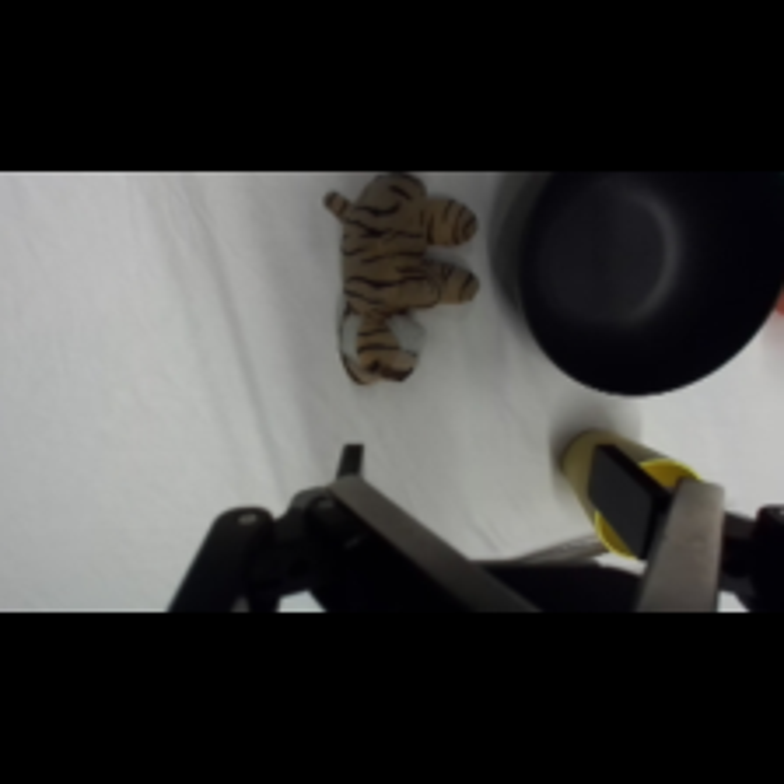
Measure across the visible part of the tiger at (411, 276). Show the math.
Physical size: about 9.1 cm
Edge pixels: (344, 282), (470, 271)
Size in pixels = sqrt((470 - 344)^2 + (282 - 271)^2) = 126 px
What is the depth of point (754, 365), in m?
0.352
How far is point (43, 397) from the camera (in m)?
0.336
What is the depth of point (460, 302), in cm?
30.9
